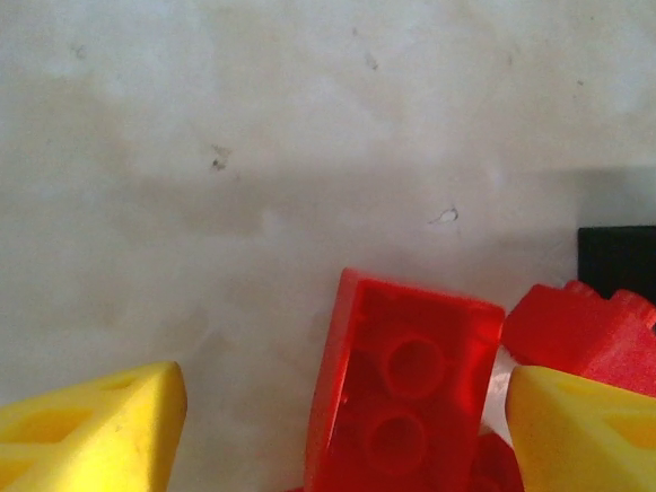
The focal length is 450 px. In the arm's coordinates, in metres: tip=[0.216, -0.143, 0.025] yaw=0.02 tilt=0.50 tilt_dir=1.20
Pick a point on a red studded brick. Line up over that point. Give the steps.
Red studded brick: pixel (402, 391)
Spot straight below the gripper: (346, 386)
Gap right in the image ≈ 0.010 m
Gap up in the image ≈ 0.001 m
Image right, in the arm's axes = (cos(yaw), sin(yaw)) = (cos(0.02), sin(0.02)) = (1.000, 0.020)
Image up, in the arm's axes = (-sin(yaw), cos(yaw)) = (-0.020, 1.000)
Move = gap right × image right + gap up × image up = 0.010 × (1.000, 0.020) + 0.001 × (-0.020, 1.000) = (0.010, 0.001) m
New position = tip + move = (0.216, -0.143) + (0.010, 0.001) = (0.226, -0.142) m
Distance to move = √(0.010² + 0.001²) = 0.010 m
Lined up before the move (within 0.02 m)? 0.010 < 0.02, so yes
